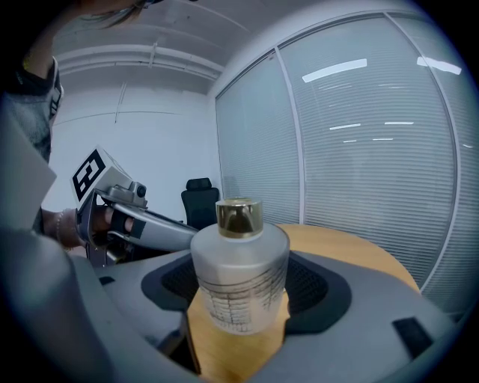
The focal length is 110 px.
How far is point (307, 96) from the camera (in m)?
0.60
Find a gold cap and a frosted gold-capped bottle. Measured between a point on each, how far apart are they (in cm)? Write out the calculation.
Gold cap: at (240, 215), depth: about 6.3 cm
Frosted gold-capped bottle: at (240, 254), depth: about 5.7 cm
Difference in the image plane: about 2.1 cm
Depth difference = 6.3 - 5.7 = 0.6 cm
Distance = sqrt(difference in the image plane^2 + depth difference^2) = sqrt(2.1^2 + 0.6^2) = 2.2 cm
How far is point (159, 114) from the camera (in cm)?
119.4
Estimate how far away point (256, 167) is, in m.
1.09
